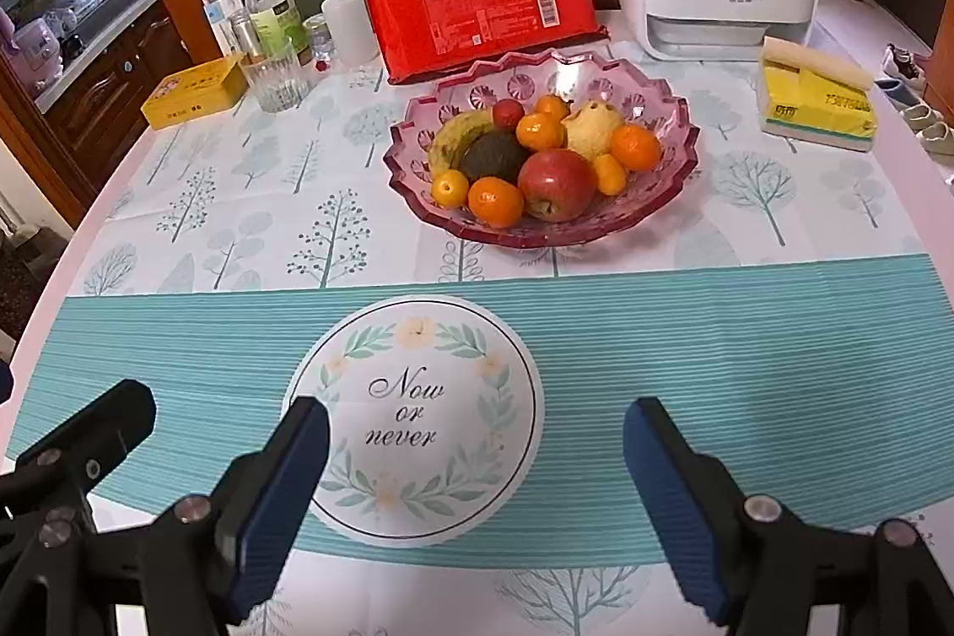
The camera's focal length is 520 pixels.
### To get the pink plastic fruit bowl located at column 579, row 77 onto the red apple located at column 556, row 180, is the required image direction down or up?
Down

### Is the red apple located at column 556, row 180 narrower than a width of 1 inch?
Nope

### Imagine someone sliding the yellow box located at column 204, row 88 over to the dark avocado located at column 495, row 157. Right or left, in the image?
Right

